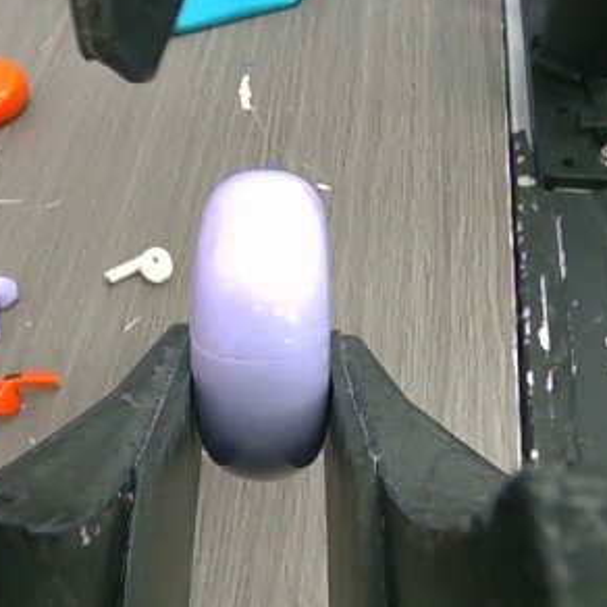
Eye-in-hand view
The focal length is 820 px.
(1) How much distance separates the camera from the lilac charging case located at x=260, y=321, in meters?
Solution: Approximately 0.111 meters.
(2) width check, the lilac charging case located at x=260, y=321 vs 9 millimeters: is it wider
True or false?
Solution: true
